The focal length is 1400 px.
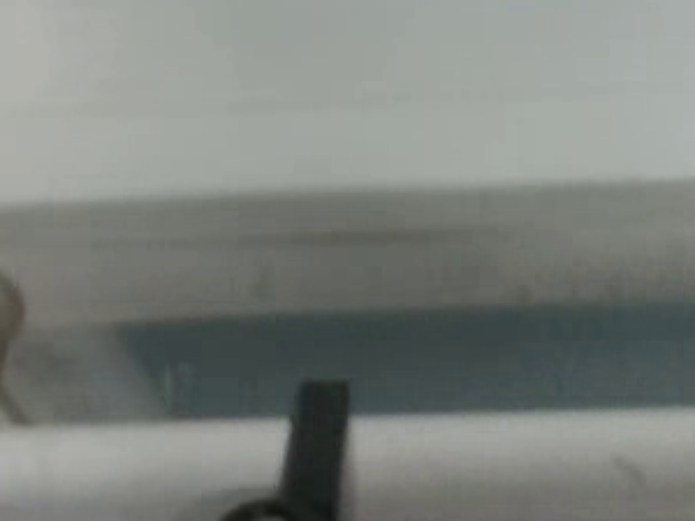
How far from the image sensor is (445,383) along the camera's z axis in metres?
0.34

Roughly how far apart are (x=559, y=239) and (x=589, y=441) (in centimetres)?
4.4

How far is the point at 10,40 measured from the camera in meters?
0.30

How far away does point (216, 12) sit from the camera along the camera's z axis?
29.9cm

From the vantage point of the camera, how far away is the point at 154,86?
293mm

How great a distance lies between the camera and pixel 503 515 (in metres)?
0.27

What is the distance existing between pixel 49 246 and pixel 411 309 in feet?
0.26

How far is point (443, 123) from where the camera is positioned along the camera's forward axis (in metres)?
0.28

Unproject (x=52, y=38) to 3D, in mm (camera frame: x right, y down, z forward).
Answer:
(-63, -48, 301)

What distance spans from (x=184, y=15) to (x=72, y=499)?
0.10 m

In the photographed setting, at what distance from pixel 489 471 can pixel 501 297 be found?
0.05 m

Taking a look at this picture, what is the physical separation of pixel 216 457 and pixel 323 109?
7.2cm

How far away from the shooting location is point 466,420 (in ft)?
0.90

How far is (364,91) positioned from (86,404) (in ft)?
0.38

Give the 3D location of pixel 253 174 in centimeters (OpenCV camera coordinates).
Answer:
(-1.9, -1.7, 28.0)

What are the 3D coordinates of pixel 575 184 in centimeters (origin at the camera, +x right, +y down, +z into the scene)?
(4.5, -1.5, 27.3)

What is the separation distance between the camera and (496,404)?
1.135 feet

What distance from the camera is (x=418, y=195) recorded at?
0.28 metres
